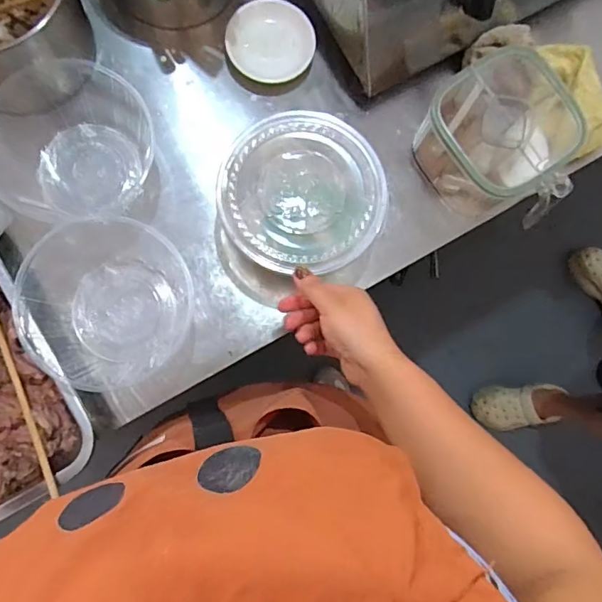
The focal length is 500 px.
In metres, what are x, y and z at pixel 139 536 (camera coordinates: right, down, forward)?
(-0.069, 0.101, 0.209)

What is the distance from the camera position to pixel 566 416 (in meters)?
1.261

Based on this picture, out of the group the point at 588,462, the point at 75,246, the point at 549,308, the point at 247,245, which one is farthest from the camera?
the point at 549,308

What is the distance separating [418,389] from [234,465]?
0.632 feet

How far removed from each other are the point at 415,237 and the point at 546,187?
0.138m

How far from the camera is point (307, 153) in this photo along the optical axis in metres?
0.499

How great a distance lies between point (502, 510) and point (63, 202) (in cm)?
51.2

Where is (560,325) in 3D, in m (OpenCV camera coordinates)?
(0.754, 0.072, 1.498)

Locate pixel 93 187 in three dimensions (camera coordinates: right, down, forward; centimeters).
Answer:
(-23.1, -12.5, 55.5)

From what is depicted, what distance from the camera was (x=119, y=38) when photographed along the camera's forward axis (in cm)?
56.0

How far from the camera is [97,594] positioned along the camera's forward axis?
0.186 m

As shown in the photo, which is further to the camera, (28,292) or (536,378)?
(536,378)

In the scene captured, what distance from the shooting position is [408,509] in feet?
0.707

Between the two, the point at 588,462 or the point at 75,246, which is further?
the point at 588,462

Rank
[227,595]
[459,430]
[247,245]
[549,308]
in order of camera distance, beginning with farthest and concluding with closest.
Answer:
[549,308] → [247,245] → [459,430] → [227,595]

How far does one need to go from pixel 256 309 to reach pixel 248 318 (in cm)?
1.3

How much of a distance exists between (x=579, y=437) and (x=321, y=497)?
1.278 meters

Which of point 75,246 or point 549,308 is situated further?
point 549,308

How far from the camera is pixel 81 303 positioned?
527 millimetres

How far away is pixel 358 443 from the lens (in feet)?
0.804

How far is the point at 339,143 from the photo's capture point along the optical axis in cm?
49.7

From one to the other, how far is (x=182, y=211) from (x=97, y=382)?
206 mm

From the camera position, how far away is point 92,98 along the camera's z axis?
0.548 metres
